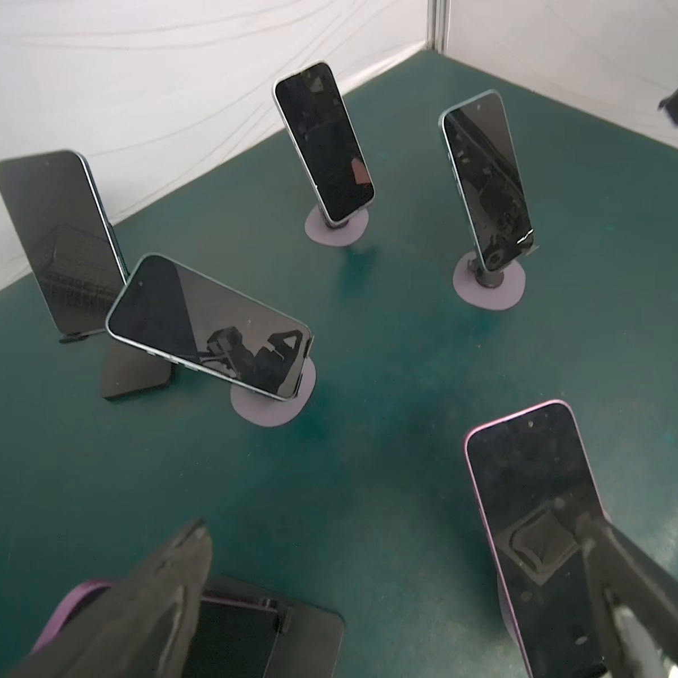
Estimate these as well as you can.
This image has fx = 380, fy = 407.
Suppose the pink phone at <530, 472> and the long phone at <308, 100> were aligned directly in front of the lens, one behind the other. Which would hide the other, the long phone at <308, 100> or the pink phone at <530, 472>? the pink phone
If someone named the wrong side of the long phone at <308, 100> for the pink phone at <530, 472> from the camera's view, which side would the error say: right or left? left
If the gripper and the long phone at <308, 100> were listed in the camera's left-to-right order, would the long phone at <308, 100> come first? yes
